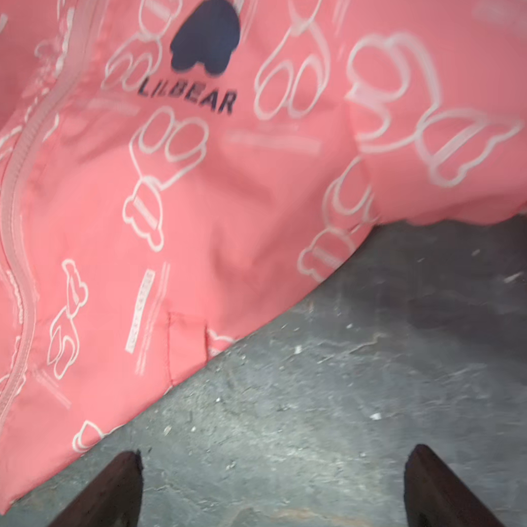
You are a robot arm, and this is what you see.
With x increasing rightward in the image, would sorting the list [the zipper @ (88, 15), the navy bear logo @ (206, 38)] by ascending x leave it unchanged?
Yes

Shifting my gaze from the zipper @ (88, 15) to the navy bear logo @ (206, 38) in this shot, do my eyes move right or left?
Right

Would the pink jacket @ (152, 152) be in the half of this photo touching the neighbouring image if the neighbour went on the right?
No

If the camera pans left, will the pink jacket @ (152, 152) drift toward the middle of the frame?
Yes

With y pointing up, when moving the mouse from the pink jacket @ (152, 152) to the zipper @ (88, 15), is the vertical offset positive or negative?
Positive

